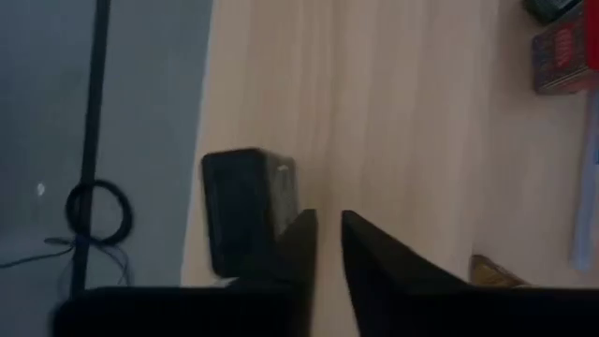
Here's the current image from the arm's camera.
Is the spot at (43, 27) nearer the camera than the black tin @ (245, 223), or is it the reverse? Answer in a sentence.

Of the spot at (43, 27) and the black tin @ (245, 223), the shallower in depth is the black tin @ (245, 223).

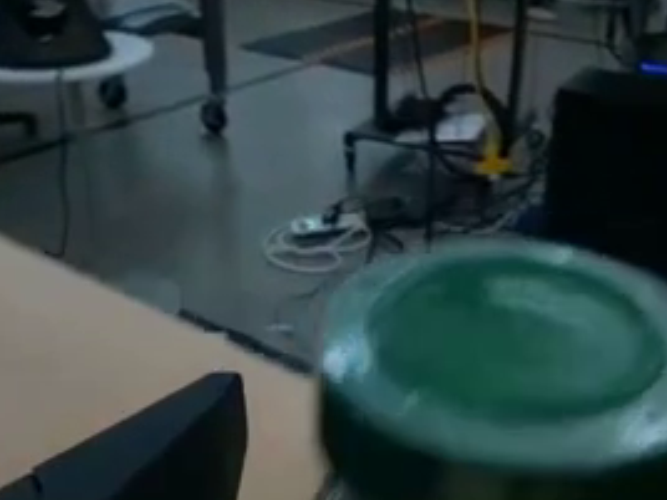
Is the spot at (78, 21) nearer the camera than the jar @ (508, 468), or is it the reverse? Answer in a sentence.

Of the spot at (78, 21) and the jar @ (508, 468), the shallower in depth is the jar @ (508, 468).

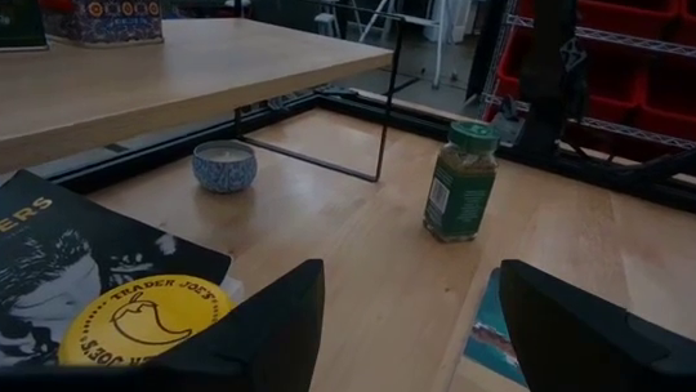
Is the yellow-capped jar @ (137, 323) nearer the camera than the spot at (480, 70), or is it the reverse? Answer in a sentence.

Of the yellow-capped jar @ (137, 323) and the spot at (480, 70), the shallower in depth is the yellow-capped jar @ (137, 323).

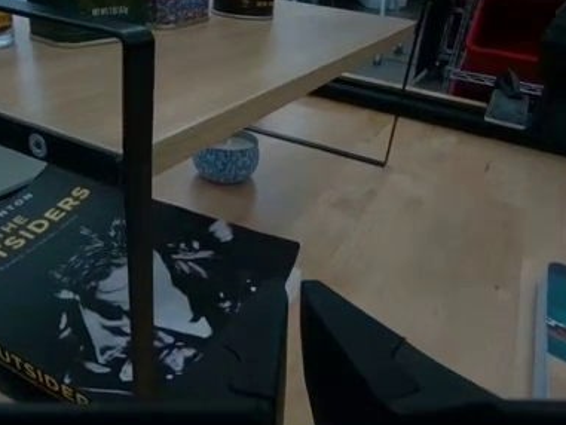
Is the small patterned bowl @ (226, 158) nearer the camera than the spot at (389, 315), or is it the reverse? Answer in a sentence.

Of the small patterned bowl @ (226, 158) and the spot at (389, 315), the shallower in depth is the spot at (389, 315).

